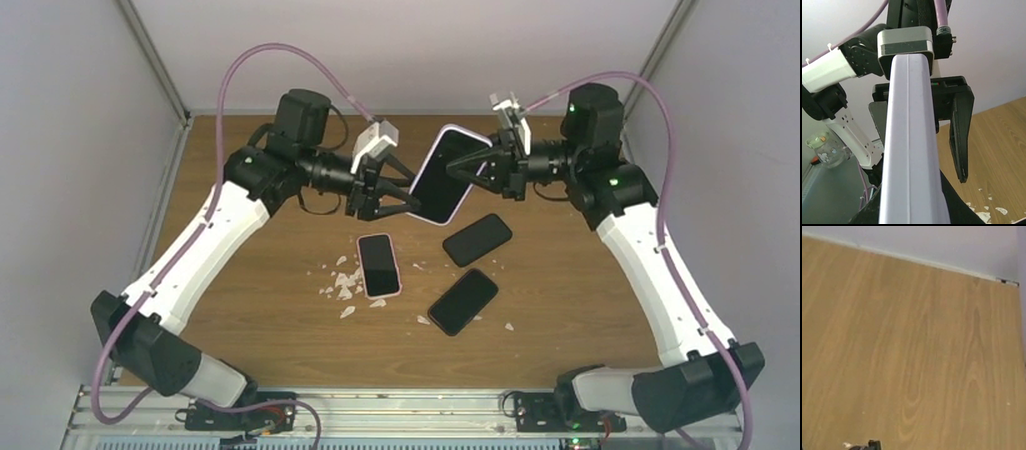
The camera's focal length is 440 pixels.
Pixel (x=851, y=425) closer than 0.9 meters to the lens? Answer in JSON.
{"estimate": true}

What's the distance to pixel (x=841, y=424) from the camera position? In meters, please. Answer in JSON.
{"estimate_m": 0.51}

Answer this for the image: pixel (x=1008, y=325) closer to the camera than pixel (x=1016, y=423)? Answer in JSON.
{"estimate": false}

